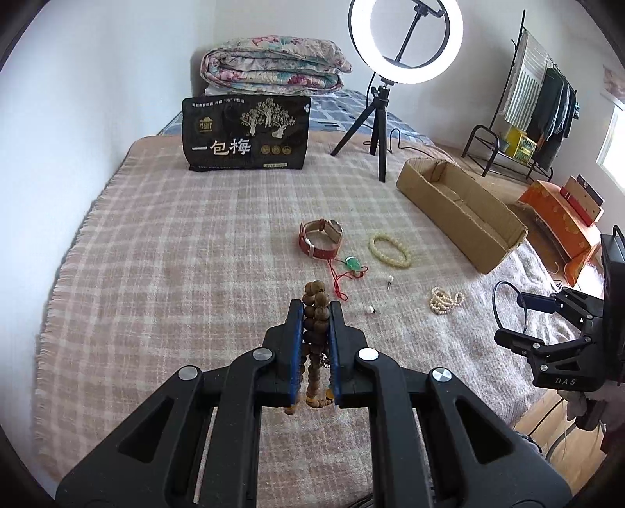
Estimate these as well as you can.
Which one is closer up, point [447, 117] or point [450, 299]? Point [450, 299].
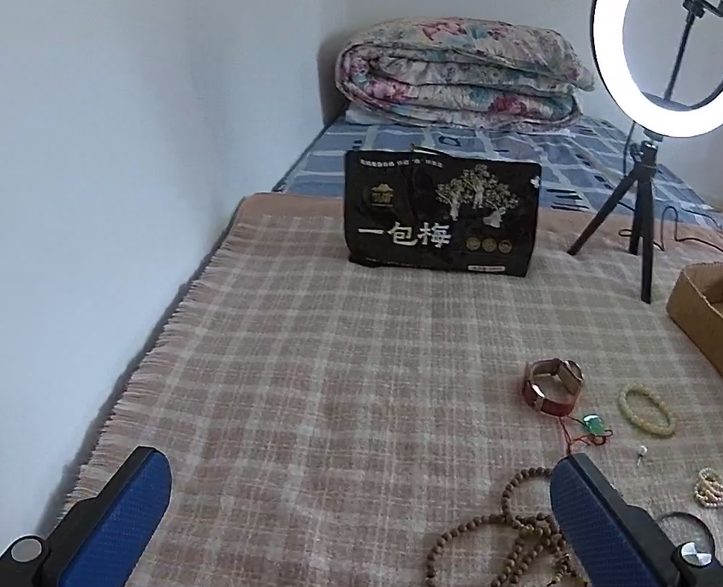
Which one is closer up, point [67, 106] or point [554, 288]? Point [67, 106].
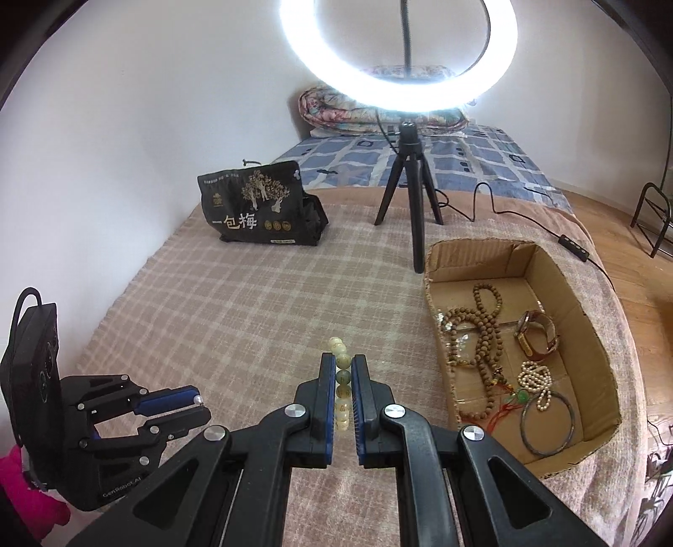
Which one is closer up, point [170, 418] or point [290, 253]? Point [170, 418].
